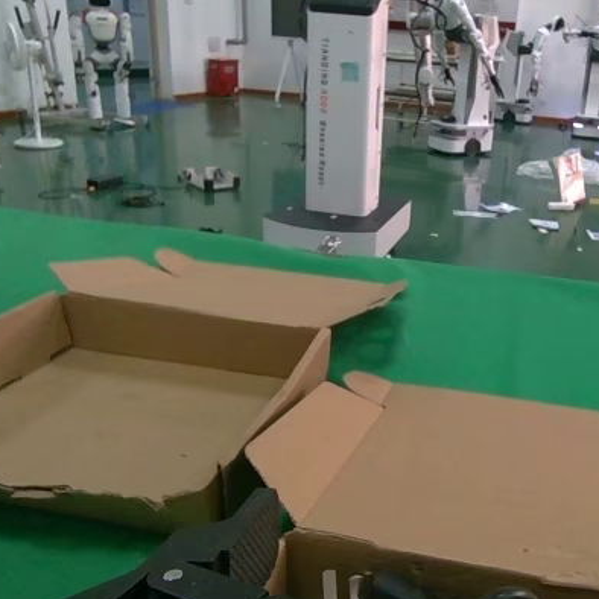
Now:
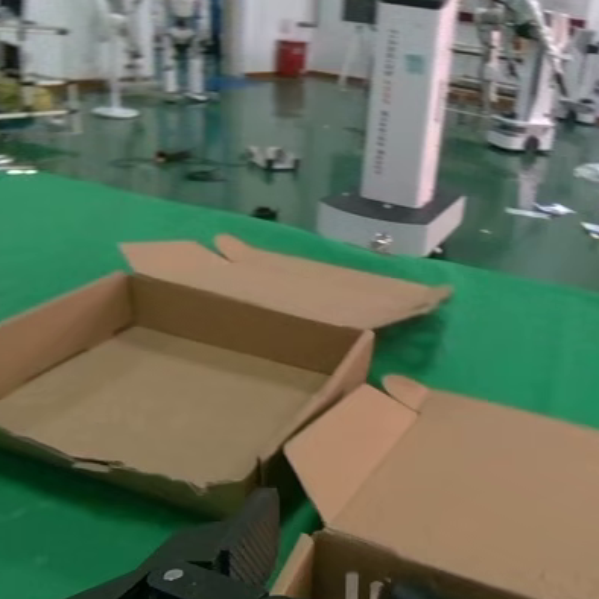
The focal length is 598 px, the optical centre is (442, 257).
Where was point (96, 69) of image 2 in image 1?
[14, 99]
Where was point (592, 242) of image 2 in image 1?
[540, 237]
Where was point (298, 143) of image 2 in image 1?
[236, 162]
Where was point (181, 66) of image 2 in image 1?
[107, 91]
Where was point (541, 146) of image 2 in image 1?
[483, 148]
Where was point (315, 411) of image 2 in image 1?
[275, 411]
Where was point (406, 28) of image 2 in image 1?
[338, 36]
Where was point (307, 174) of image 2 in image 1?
[248, 191]
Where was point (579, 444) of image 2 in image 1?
[549, 421]
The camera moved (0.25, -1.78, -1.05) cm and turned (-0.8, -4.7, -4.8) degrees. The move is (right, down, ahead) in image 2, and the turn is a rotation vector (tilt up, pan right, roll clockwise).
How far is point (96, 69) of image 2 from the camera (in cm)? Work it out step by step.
In image 1: (14, 99)
Lens distortion: too large to triangulate
Depth ≈ 542.6 cm
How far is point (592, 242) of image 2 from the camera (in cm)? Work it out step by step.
In image 1: (540, 237)
Lens distortion: small
With the camera's turn undone = (540, 237) rotated by (0.8, 4.7, 4.8) degrees = (593, 239)
Parallax in y = 239 - 242 = -3 px, too small to triangulate
Depth ≈ 353.2 cm
